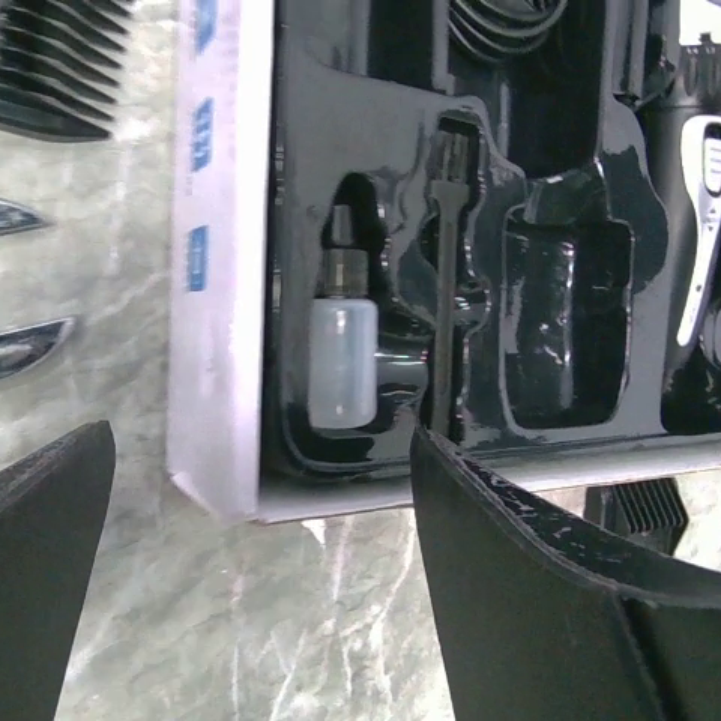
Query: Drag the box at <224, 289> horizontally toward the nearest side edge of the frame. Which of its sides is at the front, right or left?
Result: left
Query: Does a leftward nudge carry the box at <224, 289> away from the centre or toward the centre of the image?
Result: away from the centre
